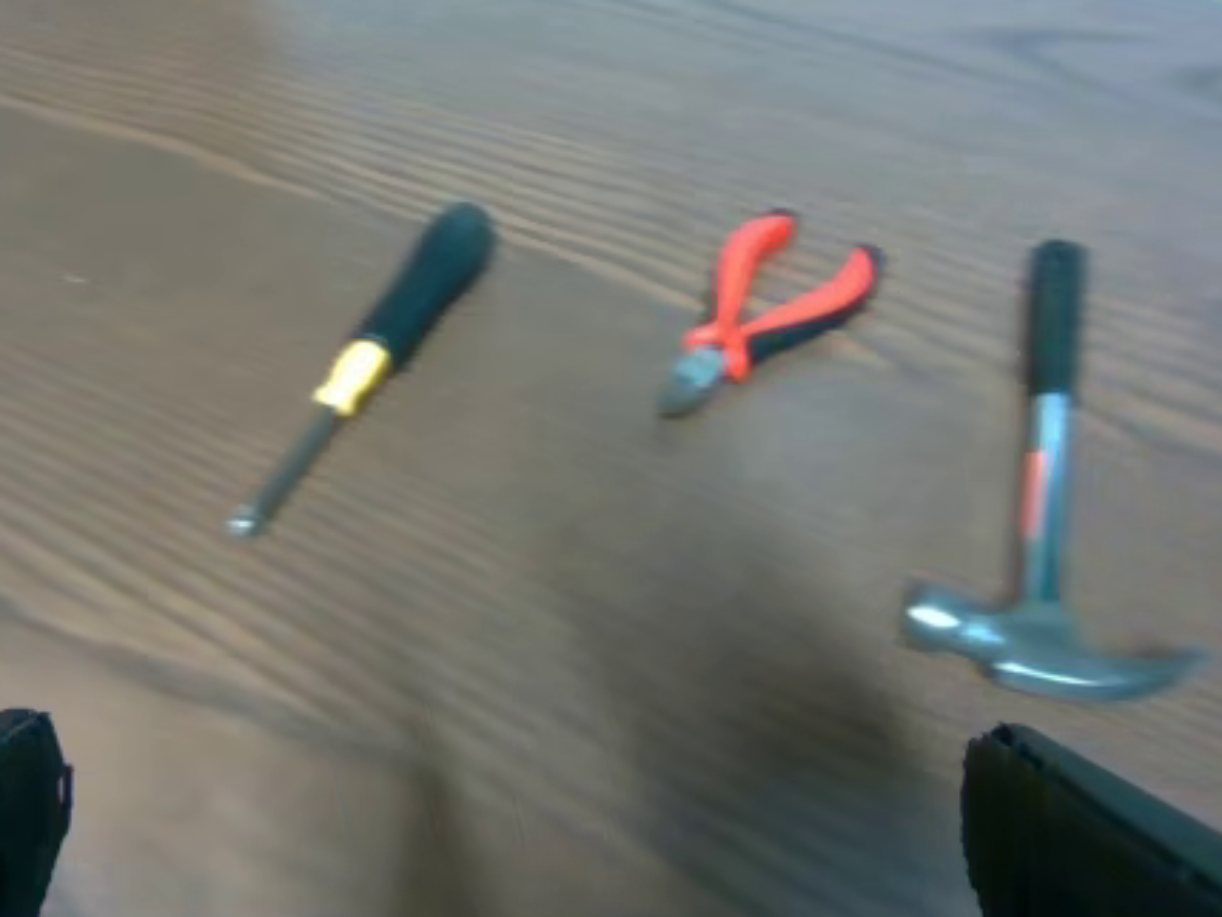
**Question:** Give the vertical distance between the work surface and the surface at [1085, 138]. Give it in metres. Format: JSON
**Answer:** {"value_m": 0.000}

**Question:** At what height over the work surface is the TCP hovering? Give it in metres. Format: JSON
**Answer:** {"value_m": 0.125}

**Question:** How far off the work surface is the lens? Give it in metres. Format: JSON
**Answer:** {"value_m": 0.219}

